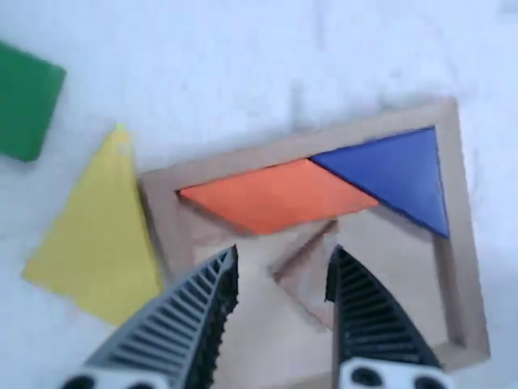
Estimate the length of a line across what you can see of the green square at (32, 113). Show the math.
Physical size ~ 3.5 cm
Edges: (32, 55), (32, 160)
Size in the image = 160 - 55 = 105 px
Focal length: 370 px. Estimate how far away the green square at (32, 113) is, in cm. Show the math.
Depth = focal length * physical size / size in the image = 370 * 3.5 / 105 = 12.3 cm
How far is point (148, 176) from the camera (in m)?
0.132
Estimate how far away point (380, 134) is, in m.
0.131
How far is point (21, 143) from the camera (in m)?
0.127
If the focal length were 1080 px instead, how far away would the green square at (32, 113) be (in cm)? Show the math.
Depth = focal length * physical size / size in the image = 1080 * 3.5 / 105 = 36.0 cm
